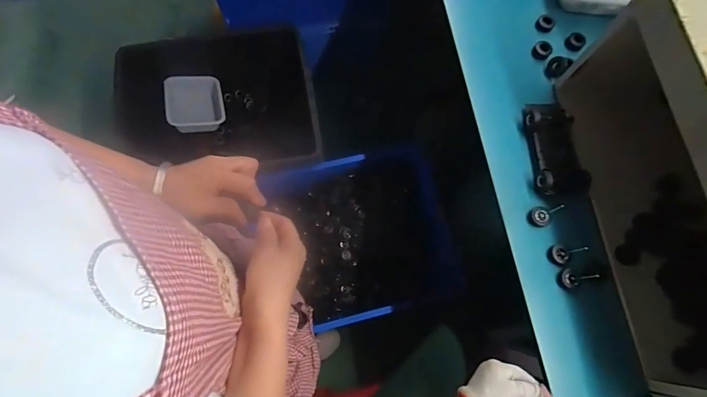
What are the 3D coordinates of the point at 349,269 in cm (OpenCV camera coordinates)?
(-1.5, 23.2, 124.4)

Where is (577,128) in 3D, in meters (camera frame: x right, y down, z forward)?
(0.455, -0.143, 0.776)

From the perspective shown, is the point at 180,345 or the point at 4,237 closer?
the point at 4,237

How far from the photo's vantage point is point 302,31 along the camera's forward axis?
1298mm

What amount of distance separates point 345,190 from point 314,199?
0.342ft

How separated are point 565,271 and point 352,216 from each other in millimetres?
664

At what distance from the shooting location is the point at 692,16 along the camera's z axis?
513 mm

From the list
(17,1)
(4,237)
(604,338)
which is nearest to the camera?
(4,237)

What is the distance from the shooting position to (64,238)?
19.3cm

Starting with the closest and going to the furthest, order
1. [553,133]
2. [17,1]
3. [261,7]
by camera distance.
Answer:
1. [553,133]
2. [261,7]
3. [17,1]

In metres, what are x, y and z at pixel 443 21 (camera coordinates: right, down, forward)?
(0.308, -0.602, 1.296)

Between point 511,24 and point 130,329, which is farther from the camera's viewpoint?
point 511,24

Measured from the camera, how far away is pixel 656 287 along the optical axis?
0.672 metres

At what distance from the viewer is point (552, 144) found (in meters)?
0.724

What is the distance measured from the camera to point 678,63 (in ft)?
1.664

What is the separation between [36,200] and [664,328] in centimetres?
85.5

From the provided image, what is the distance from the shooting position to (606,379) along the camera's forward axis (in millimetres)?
642

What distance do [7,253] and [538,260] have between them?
0.722 meters

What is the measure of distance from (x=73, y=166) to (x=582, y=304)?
753mm

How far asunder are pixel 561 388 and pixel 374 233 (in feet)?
2.295

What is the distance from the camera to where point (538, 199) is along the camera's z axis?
712mm

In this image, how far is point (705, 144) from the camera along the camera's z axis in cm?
47.8

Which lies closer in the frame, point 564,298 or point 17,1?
point 564,298
